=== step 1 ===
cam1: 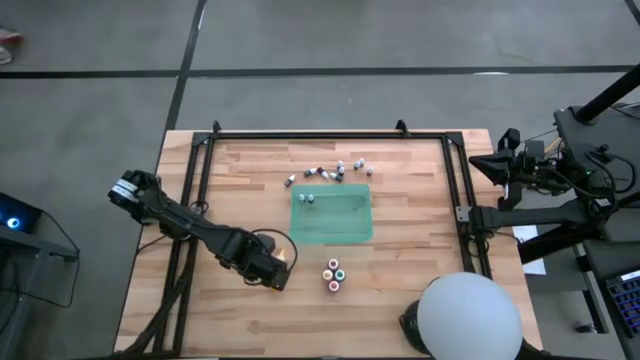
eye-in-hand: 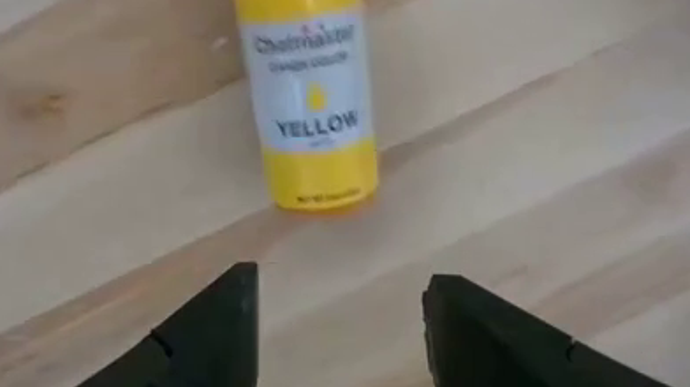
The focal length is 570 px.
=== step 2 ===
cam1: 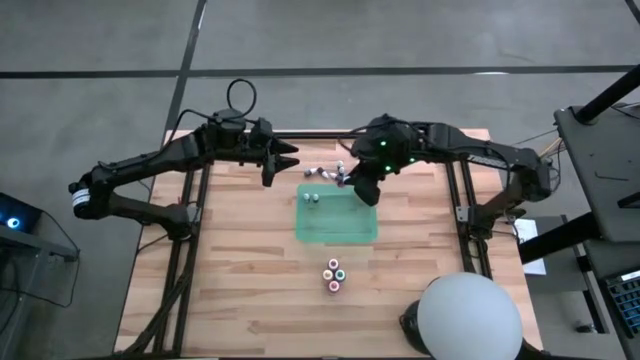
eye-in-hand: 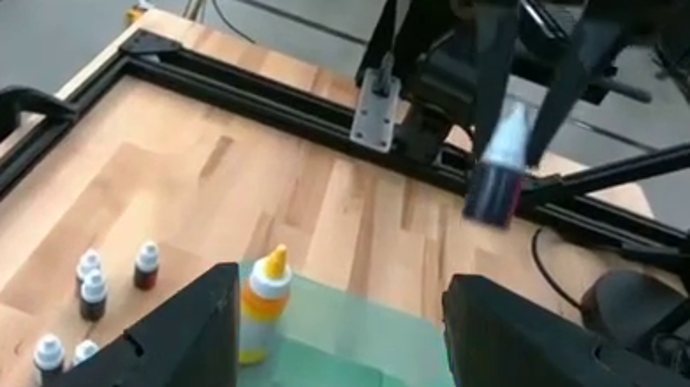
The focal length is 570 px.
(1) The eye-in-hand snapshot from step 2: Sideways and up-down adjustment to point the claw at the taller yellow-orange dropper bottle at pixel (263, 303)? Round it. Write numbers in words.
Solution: Left three centimetres and down fifteen centimetres.
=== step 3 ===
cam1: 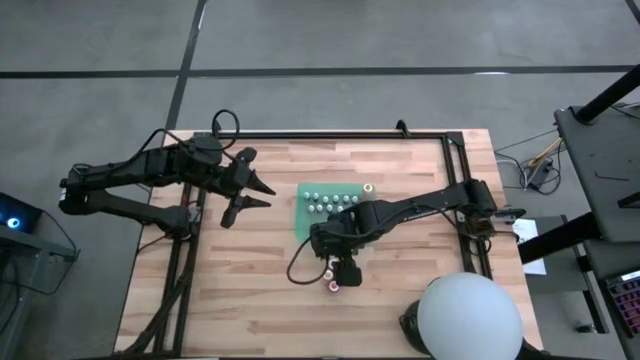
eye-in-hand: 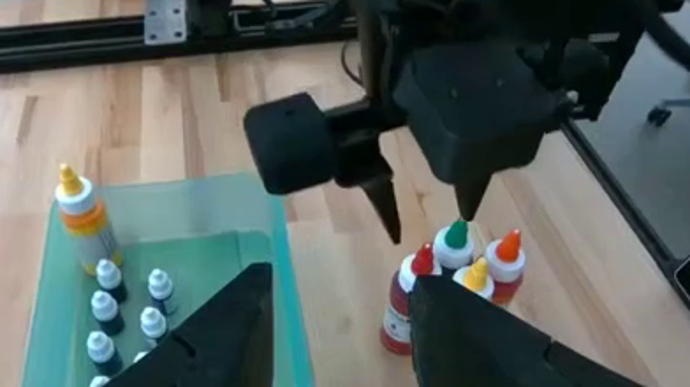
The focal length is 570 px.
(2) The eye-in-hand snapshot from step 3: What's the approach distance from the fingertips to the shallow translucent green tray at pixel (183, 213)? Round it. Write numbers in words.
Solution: Forty centimetres.
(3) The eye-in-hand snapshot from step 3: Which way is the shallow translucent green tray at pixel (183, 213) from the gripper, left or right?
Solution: Left.
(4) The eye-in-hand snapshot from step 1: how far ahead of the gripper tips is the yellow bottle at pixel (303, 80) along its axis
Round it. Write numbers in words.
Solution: Five centimetres.
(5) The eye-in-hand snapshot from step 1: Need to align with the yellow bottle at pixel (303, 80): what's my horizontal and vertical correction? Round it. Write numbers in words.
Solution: Left one centimetre and up three centimetres.
